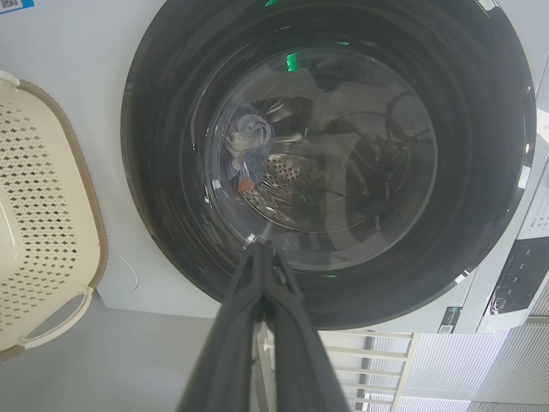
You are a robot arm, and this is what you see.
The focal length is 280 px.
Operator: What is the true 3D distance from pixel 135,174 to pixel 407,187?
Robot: Around 352 millimetres
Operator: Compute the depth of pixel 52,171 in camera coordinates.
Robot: Around 379 millimetres
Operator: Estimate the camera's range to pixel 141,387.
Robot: Around 699 millimetres
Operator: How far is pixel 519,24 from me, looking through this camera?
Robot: Around 248 millimetres
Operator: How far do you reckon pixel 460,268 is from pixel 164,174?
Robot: Around 385 millimetres
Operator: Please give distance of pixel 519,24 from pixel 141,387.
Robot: Around 965 millimetres
